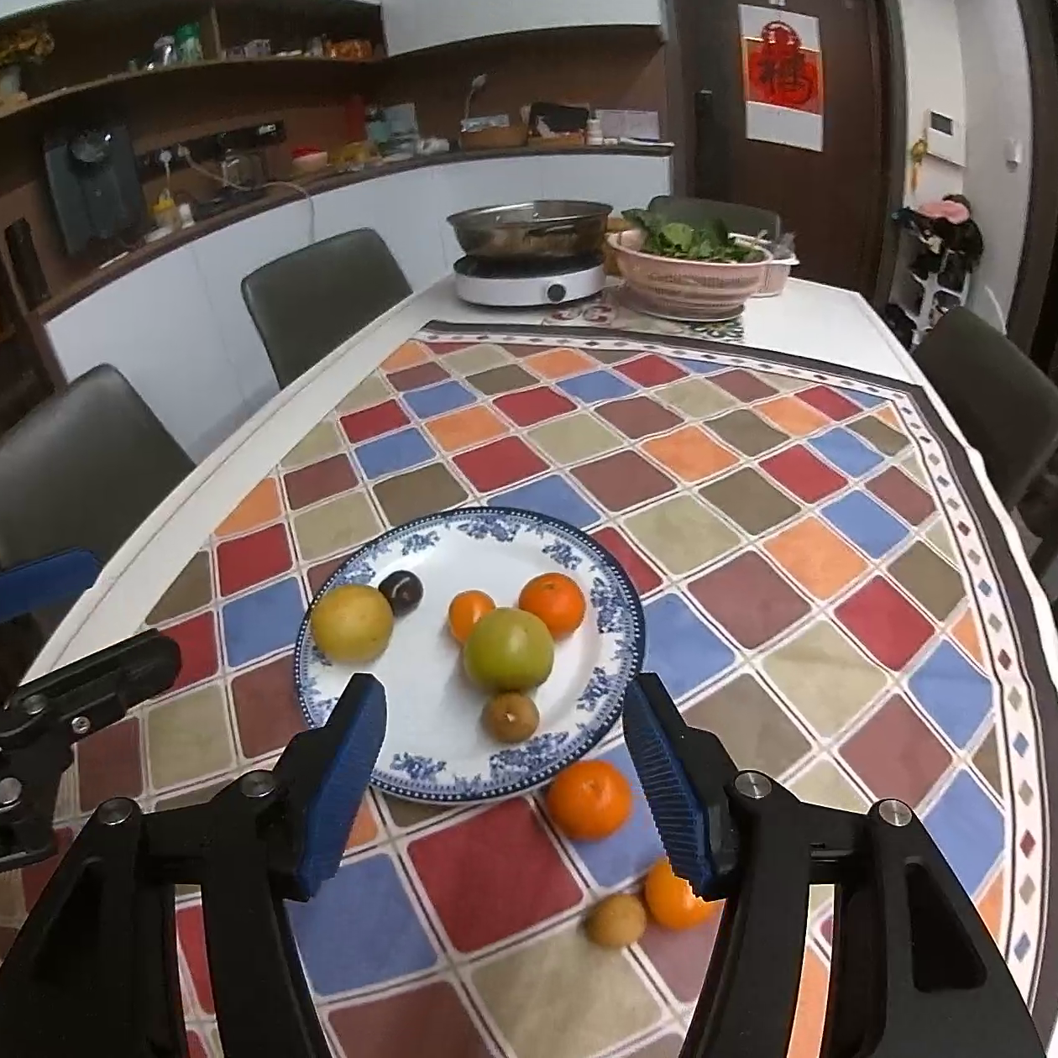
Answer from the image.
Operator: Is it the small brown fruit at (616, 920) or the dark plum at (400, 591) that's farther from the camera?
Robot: The dark plum is the more distant one.
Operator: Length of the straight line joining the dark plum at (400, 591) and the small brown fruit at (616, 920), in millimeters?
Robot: roughly 229mm
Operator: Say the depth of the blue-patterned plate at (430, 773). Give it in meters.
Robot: About 0.246m from the camera.
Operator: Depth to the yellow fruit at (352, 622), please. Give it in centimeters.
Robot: The depth is 28.6cm.
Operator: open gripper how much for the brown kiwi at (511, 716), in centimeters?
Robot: It measures about 3.0cm.
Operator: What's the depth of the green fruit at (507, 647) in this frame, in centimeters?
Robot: About 26.0cm.
